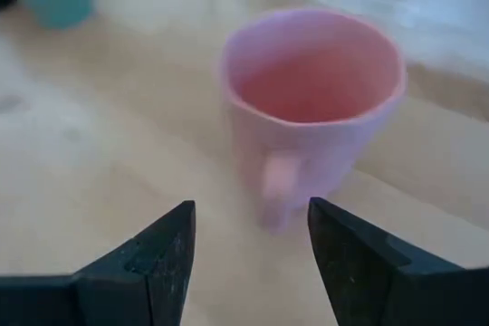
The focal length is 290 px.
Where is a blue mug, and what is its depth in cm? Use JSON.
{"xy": [59, 14], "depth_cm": 35.0}
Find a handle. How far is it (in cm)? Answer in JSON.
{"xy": [282, 161], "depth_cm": 14.2}
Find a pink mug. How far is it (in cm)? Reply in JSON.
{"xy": [314, 71], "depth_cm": 18.6}
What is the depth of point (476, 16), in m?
0.300
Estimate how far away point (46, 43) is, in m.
0.351
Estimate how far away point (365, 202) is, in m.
0.201
